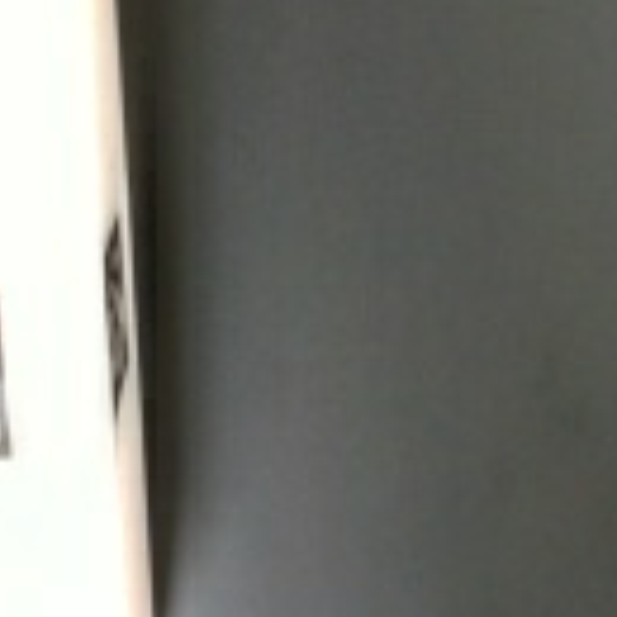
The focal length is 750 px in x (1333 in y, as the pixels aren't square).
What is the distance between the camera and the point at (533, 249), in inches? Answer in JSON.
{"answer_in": 6.7}
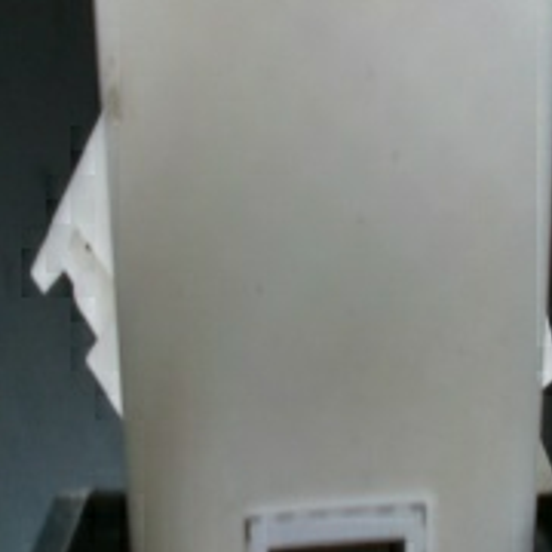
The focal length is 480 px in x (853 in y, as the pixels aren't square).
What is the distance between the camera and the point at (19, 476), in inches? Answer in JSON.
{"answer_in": 11.2}
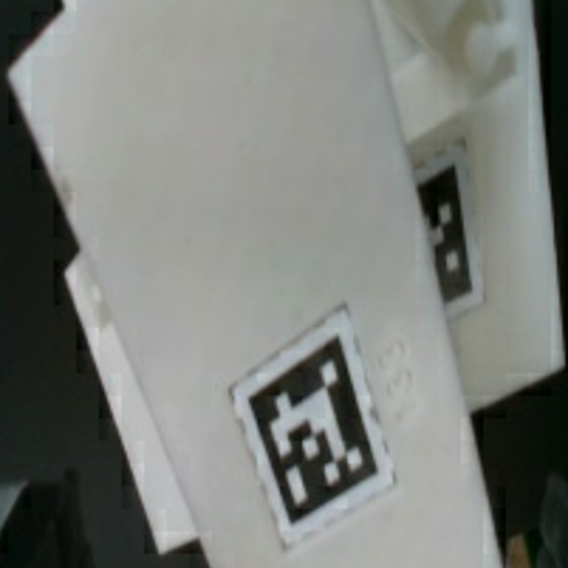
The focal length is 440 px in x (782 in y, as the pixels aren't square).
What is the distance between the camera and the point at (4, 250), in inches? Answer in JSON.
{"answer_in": 9.4}
